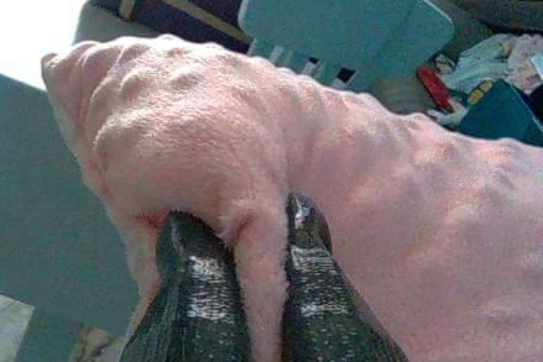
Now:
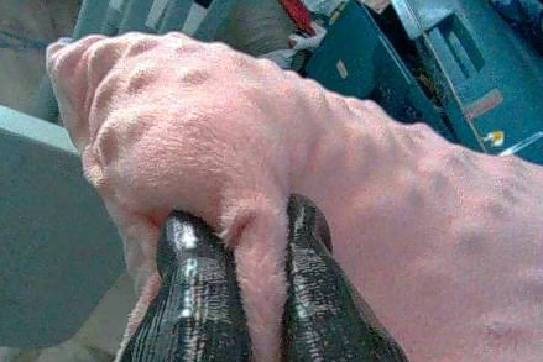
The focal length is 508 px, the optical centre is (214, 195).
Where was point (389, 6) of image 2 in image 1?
[539, 88]
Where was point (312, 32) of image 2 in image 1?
[451, 109]
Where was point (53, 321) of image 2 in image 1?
hidden
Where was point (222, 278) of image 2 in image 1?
on the gripper
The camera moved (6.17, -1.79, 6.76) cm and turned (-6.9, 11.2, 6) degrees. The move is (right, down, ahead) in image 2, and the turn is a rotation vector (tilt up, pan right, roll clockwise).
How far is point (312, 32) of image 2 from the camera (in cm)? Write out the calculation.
In image 1: (451, 109)
Lens distortion: small
Corrected for the turn = (451, 109) rotated by (6.9, -11.2, -6) degrees = (331, 34)
Parallax in x = 331 - 312 = 19 px
Pixels from centre = 331 - 214 = 117 px
Depth = (focal length * move right - pixels from centre * move ahead) / parallax = (508 * 6.17 - 117 * 6.76) / 19 = (3134.36 - 790.92) / 19 = 2343.44 / 19 = 123.3 cm
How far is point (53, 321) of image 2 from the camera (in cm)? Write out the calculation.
In image 1: hidden, so can't triangulate
Depth by eye: about 40.7 cm
